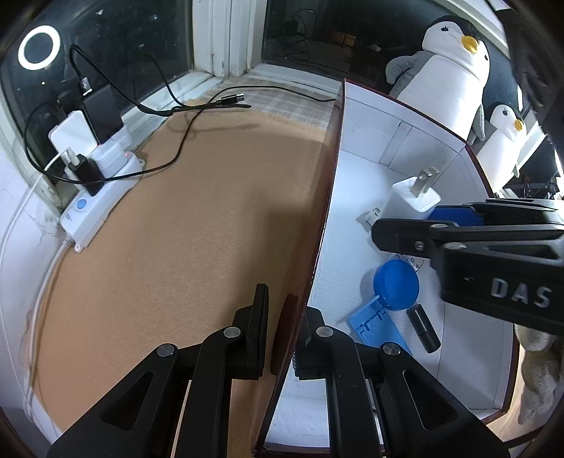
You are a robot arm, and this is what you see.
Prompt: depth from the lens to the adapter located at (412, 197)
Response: 101 millimeters.

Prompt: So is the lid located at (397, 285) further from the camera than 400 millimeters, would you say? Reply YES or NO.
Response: NO.

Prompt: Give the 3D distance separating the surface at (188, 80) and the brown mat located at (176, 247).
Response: 355 millimeters.

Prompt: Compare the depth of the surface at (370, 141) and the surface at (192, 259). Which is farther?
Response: The surface at (370, 141).

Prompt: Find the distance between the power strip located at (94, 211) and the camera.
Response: 167 millimeters.

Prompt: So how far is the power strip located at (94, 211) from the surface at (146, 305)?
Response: 118 millimeters.

